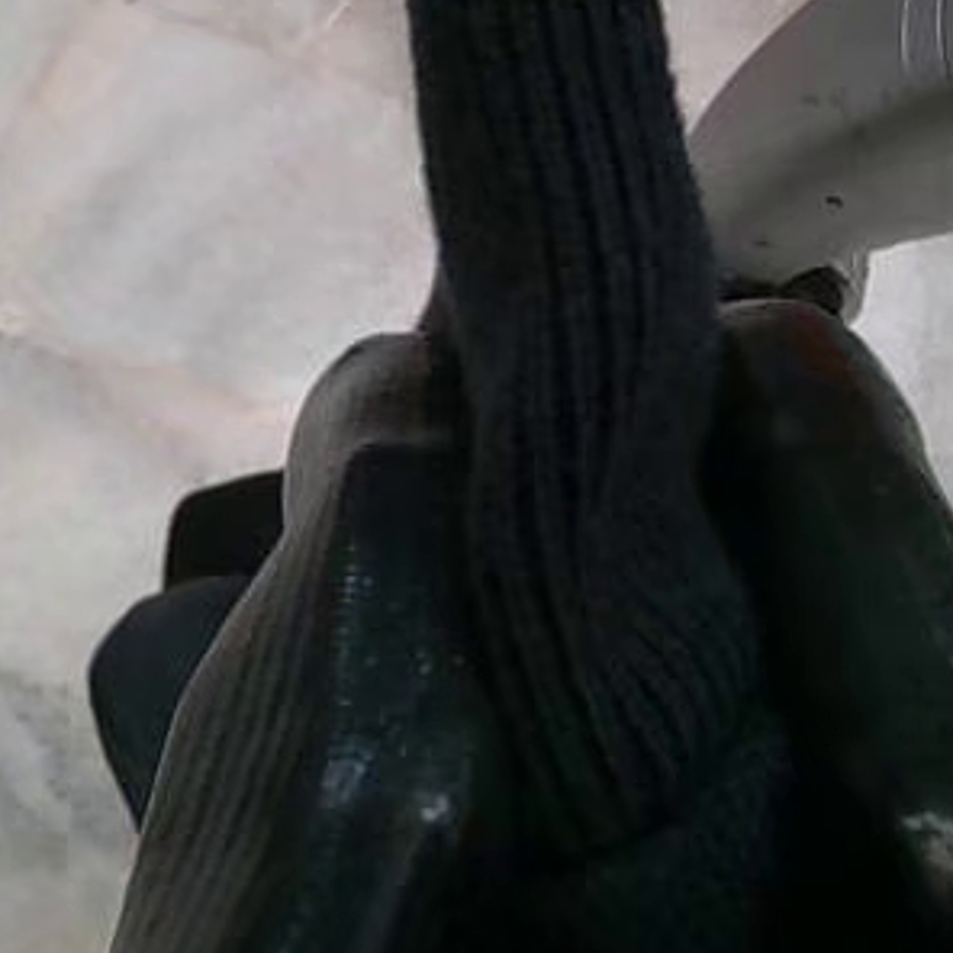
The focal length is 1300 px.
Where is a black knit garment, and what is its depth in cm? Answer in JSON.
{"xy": [606, 606], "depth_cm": 6.1}
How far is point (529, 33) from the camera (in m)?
0.06
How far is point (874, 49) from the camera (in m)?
0.37
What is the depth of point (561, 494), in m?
0.06
